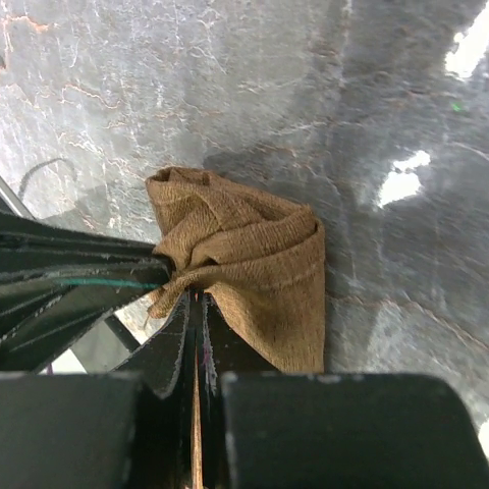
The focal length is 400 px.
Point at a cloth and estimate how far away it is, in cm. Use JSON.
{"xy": [241, 243], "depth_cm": 12.0}
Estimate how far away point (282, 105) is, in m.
0.125
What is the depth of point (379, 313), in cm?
12.3
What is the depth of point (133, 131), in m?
0.196
